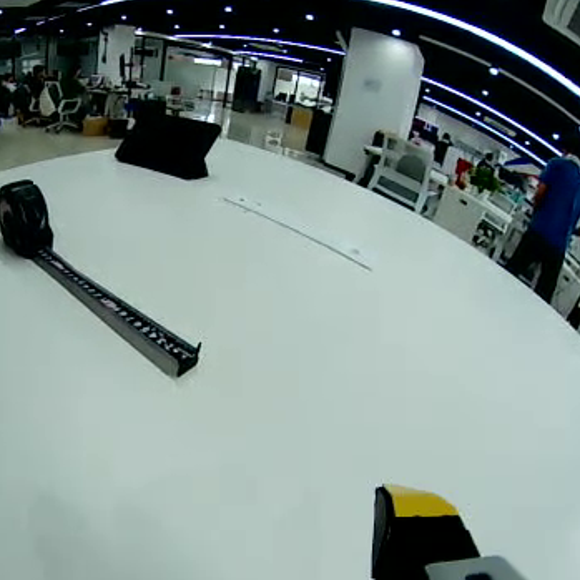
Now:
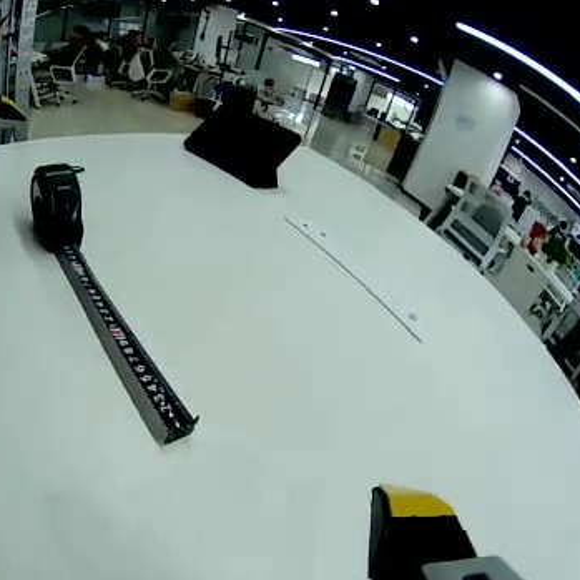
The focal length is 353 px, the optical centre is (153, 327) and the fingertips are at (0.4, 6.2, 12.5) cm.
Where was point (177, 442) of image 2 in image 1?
[185, 374]
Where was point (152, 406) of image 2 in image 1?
[158, 348]
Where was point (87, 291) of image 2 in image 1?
[71, 280]
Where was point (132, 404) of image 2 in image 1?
[137, 353]
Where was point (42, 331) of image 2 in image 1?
[39, 318]
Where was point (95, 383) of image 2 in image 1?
[98, 348]
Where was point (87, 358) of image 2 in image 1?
[86, 331]
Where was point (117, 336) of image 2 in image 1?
[109, 306]
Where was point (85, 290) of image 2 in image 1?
[69, 279]
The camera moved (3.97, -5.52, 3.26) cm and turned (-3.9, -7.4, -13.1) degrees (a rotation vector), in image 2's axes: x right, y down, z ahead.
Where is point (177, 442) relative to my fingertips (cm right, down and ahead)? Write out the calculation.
Match in image 1: (185, 374)
Lens distortion: small
Corrected for the turn = (185, 374) rotated by (3.9, 7.4, 13.1) degrees = (222, 362)
Disparity in y = 362 - 442 = -80 px
Pixels from centre = 362 - 327 = 35 px
Depth = (focal length * move down - pixels from centre * move ahead) / disparity = (353 * (-5.52) - 35 * 3.26) / (-80) = (-1948.56 - 114.1) / (-80) = -2062.66 / (-80) = 25.8 cm
Right of the camera ~ 1.8 cm
Down from the camera ~ 8.7 cm
From the fingertips = (right, down, depth) - fingertips = (1.8, 8.7, 25.8) - (0.4, 6.2, 12.5) = (1.4, 2.5, 13.3) cm
Would closing now pinch that exact spot? no
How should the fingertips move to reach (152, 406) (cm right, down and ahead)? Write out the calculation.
Match in image 1: (158, 348)
Lens distortion: small
Corrected for the turn = (158, 348) rotated by (3.9, 7.4, 13.1) degrees = (201, 330)
Disparity in y = 330 - 406 = -76 px
Pixels from centre = 330 - 327 = 3 px
Depth = (focal length * move down - pixels from centre * move ahead) / disparity = (353 * (-5.52) - 3 * 3.26) / (-76) = (-1948.56 - 9.78) / (-76) = -1958.34 / (-76) = 25.8 cm
Right of the camera = (x - centre x) * depth / focal length = (152 - 153) * 25.8 / 353 = -0.1 cm
Down from the camera = (y - centre y) * depth / focal length = (406 - 327) * 25.8 / 353 = 5.8 cm
From the fingertips = (right, down, depth) - fingertips = (-0.1, 5.8, 25.8) - (0.4, 6.2, 12.5) = (-0.5, -0.4, 13.3) cm
Would closing now pinch that exact spot? no
